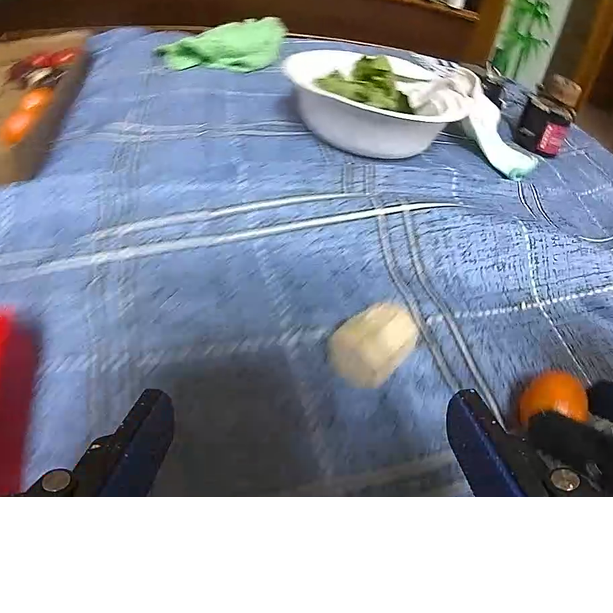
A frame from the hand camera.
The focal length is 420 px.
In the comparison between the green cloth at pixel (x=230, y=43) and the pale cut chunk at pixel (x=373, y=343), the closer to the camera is the pale cut chunk.
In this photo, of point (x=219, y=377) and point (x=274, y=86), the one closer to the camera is point (x=219, y=377).
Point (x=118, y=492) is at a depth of 6.8 centimeters.
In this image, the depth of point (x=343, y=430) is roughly 15.3 centimeters.
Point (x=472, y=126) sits 33.5 centimeters from the camera.
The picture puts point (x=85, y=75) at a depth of 38.7 centimeters.
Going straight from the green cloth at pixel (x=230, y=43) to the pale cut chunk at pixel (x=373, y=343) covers 40.6 centimeters.
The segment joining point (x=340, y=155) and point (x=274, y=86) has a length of 14.4 centimeters.
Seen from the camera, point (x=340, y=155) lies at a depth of 31.4 centimeters.
